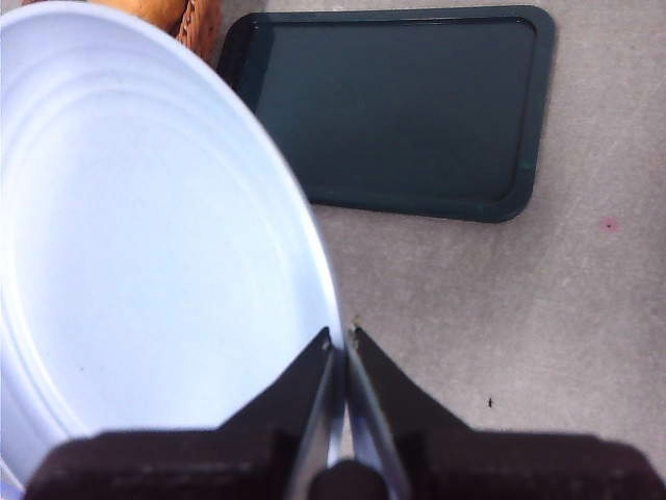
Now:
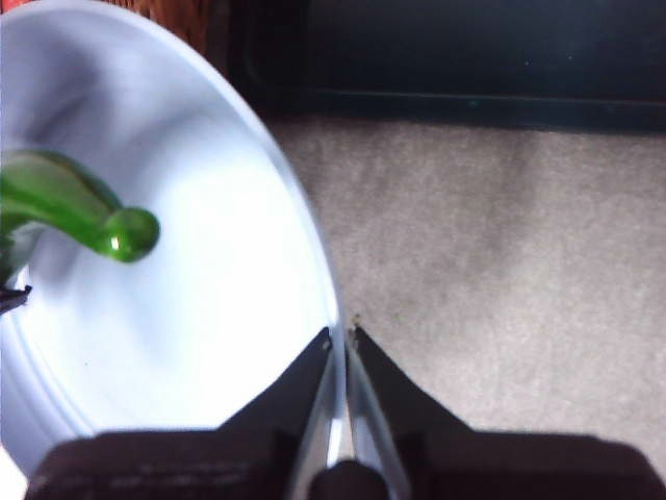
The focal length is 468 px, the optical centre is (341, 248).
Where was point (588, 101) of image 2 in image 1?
[385, 196]
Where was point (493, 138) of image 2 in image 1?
[341, 212]
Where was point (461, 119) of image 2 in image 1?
[325, 201]
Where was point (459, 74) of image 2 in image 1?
[326, 179]
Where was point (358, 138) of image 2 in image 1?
hidden
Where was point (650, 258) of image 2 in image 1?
[413, 275]
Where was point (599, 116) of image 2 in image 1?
[390, 203]
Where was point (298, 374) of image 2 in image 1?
on the gripper
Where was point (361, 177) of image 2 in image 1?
hidden
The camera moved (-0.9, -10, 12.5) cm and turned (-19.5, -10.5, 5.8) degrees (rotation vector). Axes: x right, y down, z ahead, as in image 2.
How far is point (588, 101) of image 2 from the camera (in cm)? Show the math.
Same point in image 1: (385, 196)
Lens distortion: small
Corrected for the turn = (385, 196) rotated by (19.5, 10.5, -5.8) degrees = (469, 6)
Shift in x = 469 - 588 = -119 px
Pixels from centre = 469 - 341 = 128 px
Depth = (focal length * move right - pixels from centre * move ahead) / shift = (468 * (-0.9) - 128 * 12.5) / (-119) = (-421.2 - 1600) / (-119) = -2021.2 / (-119) = 17.0 cm
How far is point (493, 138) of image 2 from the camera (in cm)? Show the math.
Same point in image 1: (341, 212)
Lens distortion: small
Corrected for the turn = (341, 212) rotated by (19.5, 10.5, -5.8) degrees = (420, 34)
Shift in y = 34 - 138 = -104 px
Pixels from centre = 34 - 248 = -214 px
Depth = (focal length * move down - pixels from centre * move ahead) / shift = (468 * (-10) - (-214) * 12.5) / (-104) = (-4680 - (-2675)) / (-104) = -2005 / (-104) = 19.3 cm
